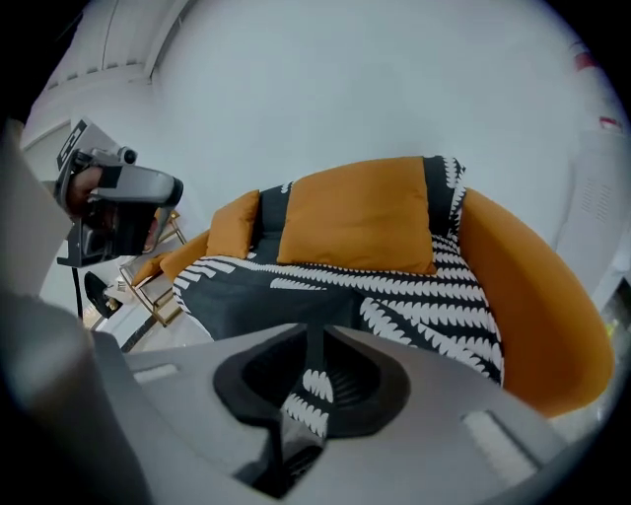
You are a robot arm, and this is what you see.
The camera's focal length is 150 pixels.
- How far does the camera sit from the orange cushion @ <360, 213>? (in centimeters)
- Approximately 41.2 centimeters.
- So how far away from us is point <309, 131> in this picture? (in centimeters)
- Approximately 57.0 centimeters.
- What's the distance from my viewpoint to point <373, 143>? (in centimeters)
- Approximately 49.4 centimeters.
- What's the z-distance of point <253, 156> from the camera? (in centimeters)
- Approximately 76.4 centimeters.
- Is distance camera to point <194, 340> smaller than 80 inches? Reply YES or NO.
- YES.
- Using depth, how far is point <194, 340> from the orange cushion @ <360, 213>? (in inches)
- Approximately 53.5 inches.
